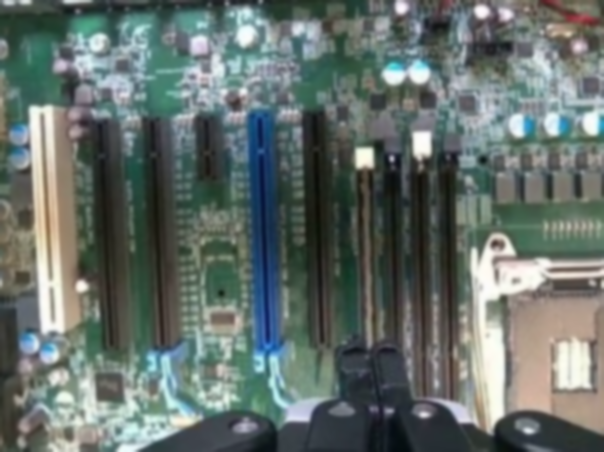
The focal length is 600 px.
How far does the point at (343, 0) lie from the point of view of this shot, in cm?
roughly 22.4cm
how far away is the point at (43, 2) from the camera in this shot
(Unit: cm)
roughly 22.2cm
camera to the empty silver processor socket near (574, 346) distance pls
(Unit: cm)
roughly 22.7cm
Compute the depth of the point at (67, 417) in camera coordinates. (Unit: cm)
roughly 25.2cm
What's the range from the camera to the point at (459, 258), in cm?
roughly 22.9cm
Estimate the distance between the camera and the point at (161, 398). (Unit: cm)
roughly 24.7cm
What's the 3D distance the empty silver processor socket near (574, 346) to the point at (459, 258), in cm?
roughly 5.5cm
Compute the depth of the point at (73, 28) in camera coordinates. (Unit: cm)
roughly 23.4cm
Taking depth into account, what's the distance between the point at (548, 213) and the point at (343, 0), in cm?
roughly 11.3cm
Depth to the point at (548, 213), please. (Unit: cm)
roughly 22.4cm
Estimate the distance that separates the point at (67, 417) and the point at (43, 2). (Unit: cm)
roughly 16.6cm
